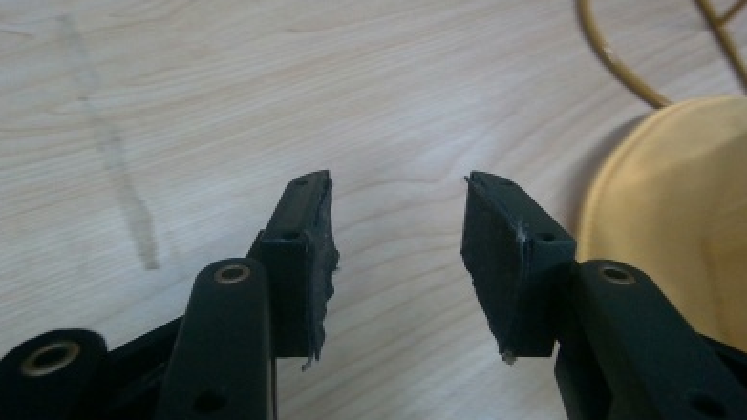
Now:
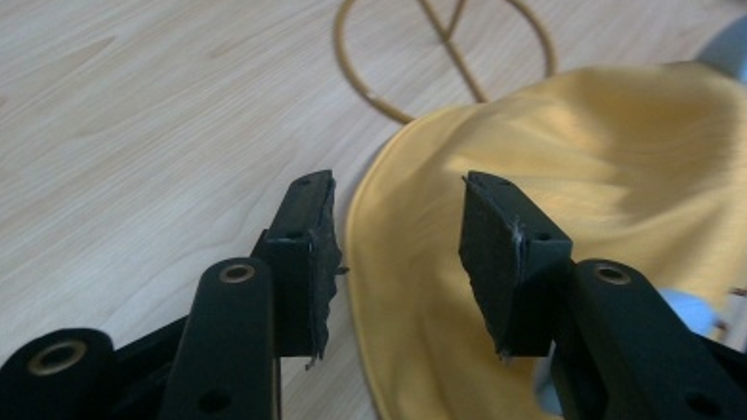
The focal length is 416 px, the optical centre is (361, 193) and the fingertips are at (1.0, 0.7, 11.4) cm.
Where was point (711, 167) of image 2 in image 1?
out of view
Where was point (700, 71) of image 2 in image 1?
out of view
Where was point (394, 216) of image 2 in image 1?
[669, 200]
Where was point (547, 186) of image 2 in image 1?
out of view
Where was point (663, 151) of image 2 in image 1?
out of view
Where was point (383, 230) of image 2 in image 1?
[644, 212]
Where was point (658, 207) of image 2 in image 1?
out of view
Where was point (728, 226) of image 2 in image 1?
out of view
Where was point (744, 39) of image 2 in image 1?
out of view
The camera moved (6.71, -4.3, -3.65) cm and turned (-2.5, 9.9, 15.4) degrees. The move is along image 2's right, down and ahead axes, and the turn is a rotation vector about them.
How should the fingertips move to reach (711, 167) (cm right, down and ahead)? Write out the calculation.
In image 1: out of view, so can't triangulate
Estimated depth ≈ 12.2 cm
Right of the camera = (x - centre x) · depth / focal length = (711 - 361) · 12.2 / 416 = 10.3 cm
Down from the camera = (y - centre y) · depth / focal length = (167 - 193) · 12.2 / 416 = -0.8 cm
Offset = (right, down, depth) - fingertips = (10.3, -0.8, 12.2) - (1.0, 0.7, 11.4) = (9.3, -1.5, 0.8) cm
If I closed now, would that point be between the fingertips? no
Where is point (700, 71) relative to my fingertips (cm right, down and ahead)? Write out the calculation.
In image 1: out of view, so can't triangulate
Estimated depth ≈ 13.8 cm
Right of the camera ≈ 11.4 cm
Down from the camera ≈ -4.1 cm
Offset = (right, down, depth) - fingertips = (11.4, -4.1, 13.8) - (1.0, 0.7, 11.4) = (10.4, -4.8, 2.4) cm
If I closed now, would that point be between the fingertips? no
